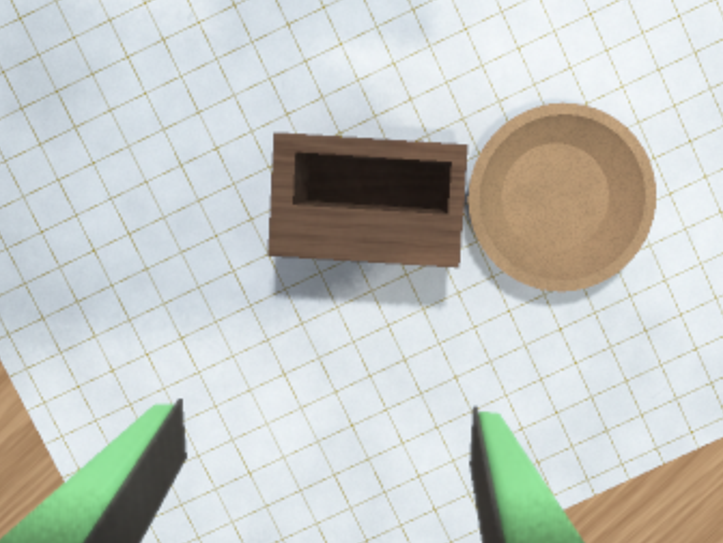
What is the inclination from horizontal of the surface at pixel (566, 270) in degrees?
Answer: 45 deg
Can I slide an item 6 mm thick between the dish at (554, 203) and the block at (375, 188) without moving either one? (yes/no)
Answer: no
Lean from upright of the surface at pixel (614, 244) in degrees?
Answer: 44 deg
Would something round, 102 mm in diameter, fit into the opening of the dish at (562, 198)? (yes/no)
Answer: no
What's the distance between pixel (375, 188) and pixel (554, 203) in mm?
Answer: 81 mm
